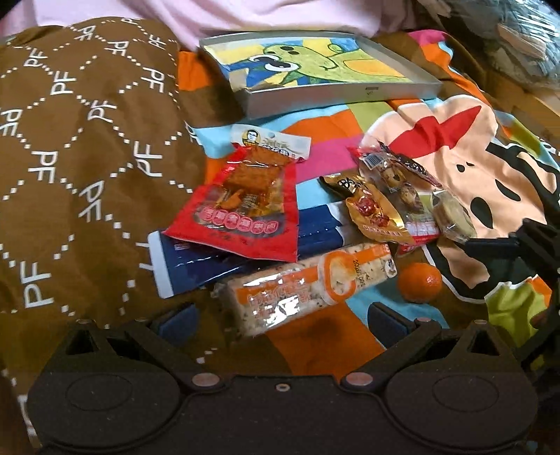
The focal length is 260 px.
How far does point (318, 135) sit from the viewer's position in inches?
10.73

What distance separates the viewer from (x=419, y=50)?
1.175 feet

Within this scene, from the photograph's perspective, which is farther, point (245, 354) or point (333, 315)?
point (333, 315)

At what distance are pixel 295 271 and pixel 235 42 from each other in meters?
0.441

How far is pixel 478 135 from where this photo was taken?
0.300 m

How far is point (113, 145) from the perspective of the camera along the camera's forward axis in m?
0.171

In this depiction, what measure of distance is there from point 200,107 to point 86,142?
0.155 metres

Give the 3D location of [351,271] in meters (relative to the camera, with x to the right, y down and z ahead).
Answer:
(0.048, 0.021, 0.176)

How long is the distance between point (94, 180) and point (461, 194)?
1.295ft

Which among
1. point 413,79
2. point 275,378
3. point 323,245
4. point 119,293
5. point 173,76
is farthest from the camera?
point 413,79

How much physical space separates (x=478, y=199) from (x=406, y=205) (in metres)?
0.139

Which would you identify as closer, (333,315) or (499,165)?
(333,315)

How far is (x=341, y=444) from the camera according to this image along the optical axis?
0.039 m

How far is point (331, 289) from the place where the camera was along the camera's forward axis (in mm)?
166

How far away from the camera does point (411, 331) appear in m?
0.092

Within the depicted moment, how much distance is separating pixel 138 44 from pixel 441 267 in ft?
1.334

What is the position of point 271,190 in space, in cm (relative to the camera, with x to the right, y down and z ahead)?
(-0.8, -3.8, 19.7)

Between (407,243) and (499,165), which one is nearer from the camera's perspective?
(407,243)

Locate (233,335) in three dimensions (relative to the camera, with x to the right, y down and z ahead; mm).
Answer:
(-31, 60, 157)

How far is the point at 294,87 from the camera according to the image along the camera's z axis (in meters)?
0.244

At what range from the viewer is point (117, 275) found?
138mm

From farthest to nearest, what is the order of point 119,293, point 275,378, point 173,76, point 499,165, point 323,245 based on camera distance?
point 499,165, point 173,76, point 323,245, point 119,293, point 275,378

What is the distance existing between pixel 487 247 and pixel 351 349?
14.8 cm
